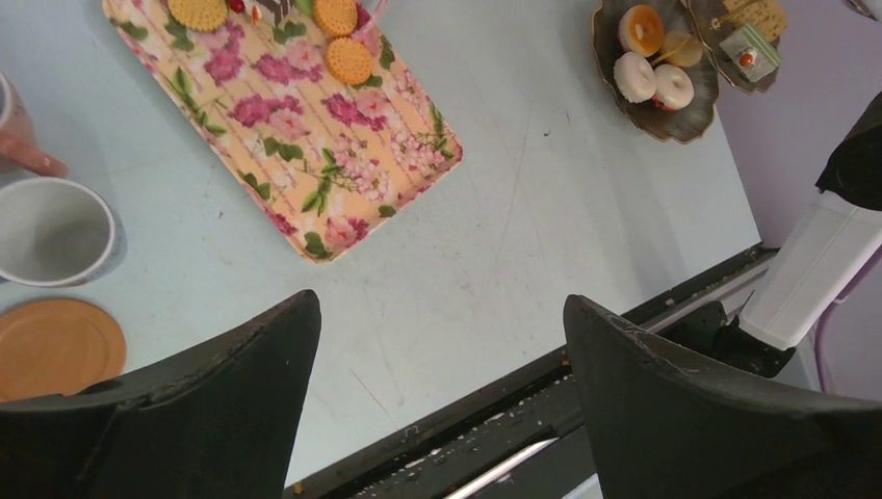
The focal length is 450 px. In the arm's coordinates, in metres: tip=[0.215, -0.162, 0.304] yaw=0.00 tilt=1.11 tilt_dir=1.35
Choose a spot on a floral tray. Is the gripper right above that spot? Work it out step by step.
Floral tray: at (335, 150)
Spot straight below the gripper: (309, 320)
Gap right in the image ≈ 0.015 m
Gap up in the image ≈ 0.168 m
Image right, in the arm's axes = (cos(yaw), sin(yaw)) = (cos(0.00), sin(0.00)) = (1.000, 0.000)
Image up, in the arm's axes = (-sin(yaw), cos(yaw)) = (0.000, 1.000)
Move = gap right * image right + gap up * image up = 0.015 * (1.000, 0.000) + 0.168 * (0.000, 1.000) = (0.015, 0.168) m
New position = tip + move = (0.215, -0.162) + (0.015, 0.168) = (0.230, 0.006) m
Distance to move = sqrt(0.015^2 + 0.168^2) = 0.169 m
Lined up (within 0.02 m)? 0.169 >= 0.02, so no
